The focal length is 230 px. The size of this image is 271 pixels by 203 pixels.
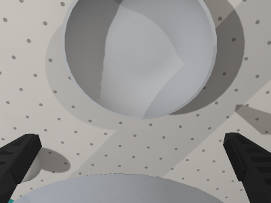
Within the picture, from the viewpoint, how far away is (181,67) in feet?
0.766

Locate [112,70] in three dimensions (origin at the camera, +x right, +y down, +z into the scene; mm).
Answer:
(-23, -32, 243)

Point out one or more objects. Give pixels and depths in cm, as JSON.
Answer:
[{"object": "bowl", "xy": [139, 42], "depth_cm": 22.8}]

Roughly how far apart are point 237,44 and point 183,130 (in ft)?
0.379

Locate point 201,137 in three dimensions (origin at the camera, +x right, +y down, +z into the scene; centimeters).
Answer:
(8.4, 4.6, 28.8)

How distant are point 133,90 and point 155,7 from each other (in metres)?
0.083

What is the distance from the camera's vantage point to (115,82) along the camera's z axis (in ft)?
0.806

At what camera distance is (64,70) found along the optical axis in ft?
0.823

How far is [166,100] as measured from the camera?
0.241m

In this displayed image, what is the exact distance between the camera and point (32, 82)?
260 mm

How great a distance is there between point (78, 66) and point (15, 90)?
90mm

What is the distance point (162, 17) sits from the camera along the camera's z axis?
0.707 feet

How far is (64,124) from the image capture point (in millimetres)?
286

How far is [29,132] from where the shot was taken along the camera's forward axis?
0.968ft
